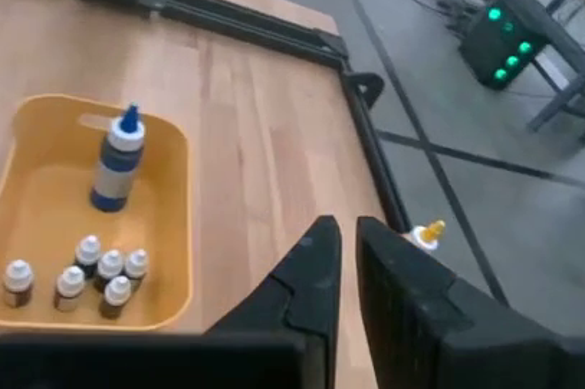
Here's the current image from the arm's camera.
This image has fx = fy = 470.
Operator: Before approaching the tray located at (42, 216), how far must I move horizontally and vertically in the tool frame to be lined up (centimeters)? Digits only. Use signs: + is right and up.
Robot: -22.4, -12.6
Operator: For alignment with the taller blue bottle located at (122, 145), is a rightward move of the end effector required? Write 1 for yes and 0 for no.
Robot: 0
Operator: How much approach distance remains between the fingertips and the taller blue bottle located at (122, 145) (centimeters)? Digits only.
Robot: 26.3
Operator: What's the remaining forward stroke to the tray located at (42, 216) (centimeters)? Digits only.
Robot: 26.1
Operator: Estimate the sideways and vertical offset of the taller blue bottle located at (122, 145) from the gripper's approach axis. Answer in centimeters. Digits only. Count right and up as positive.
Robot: -14.7, -6.3
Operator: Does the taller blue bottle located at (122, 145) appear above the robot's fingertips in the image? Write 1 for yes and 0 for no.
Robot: 1
